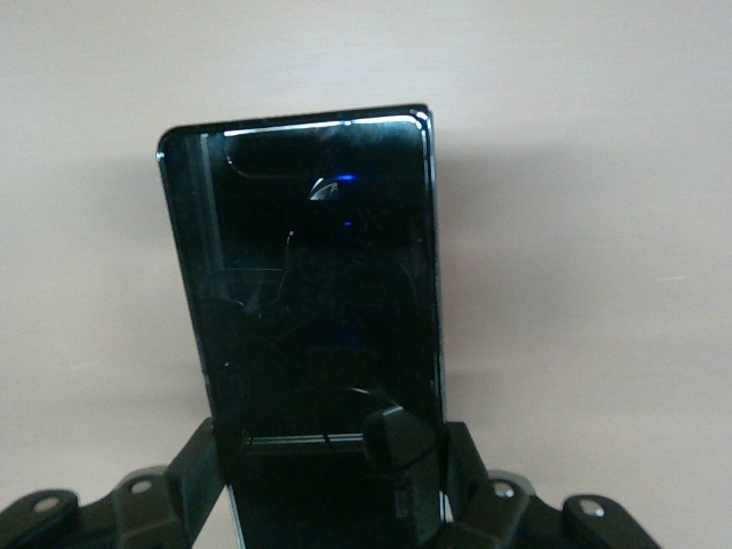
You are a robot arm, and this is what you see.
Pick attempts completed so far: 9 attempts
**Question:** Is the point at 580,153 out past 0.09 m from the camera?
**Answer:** Yes.

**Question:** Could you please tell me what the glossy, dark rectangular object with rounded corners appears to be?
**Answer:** It appears to be a smartphone with its screen off.

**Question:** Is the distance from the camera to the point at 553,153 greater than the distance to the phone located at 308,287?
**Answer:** Yes.

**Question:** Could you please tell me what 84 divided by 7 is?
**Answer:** It is 12.

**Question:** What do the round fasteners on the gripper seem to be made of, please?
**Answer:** They seem to be made of metal.

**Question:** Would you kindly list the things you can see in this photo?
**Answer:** I can see a phone and black gripper fingers in front of a pale, plain surface.

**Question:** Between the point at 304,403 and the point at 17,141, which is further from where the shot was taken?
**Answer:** point at 17,141

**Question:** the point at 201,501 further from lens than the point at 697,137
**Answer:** No.

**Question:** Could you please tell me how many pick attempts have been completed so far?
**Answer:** 9 attempts

